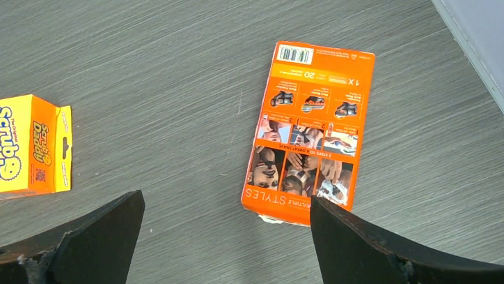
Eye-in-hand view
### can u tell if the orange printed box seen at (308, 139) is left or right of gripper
Right

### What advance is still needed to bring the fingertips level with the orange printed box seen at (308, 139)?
4.9 inches

